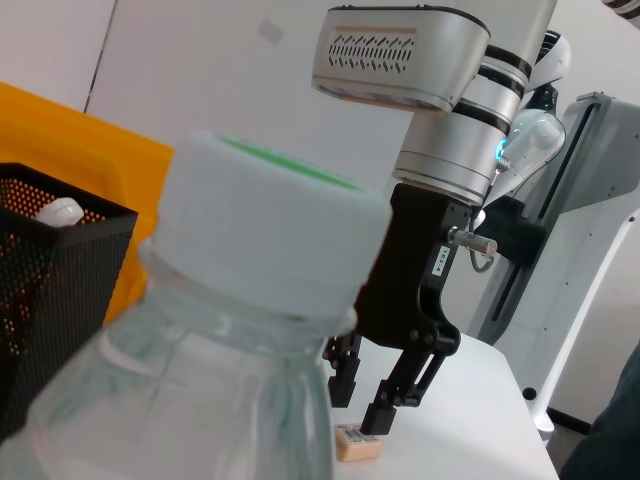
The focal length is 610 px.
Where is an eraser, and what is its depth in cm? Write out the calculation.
Position in the image: (357, 443)
Opposite edges: (359, 424), (359, 460)
Apparent size = 460 - 424 = 36 px
Real size ≈ 2.3 cm
Distance from the camera = focal length × real size / apparent size = 610 × 2.3 / 36 = 39.0 cm
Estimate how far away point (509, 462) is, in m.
0.445
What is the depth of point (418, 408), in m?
0.478
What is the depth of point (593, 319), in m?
2.822
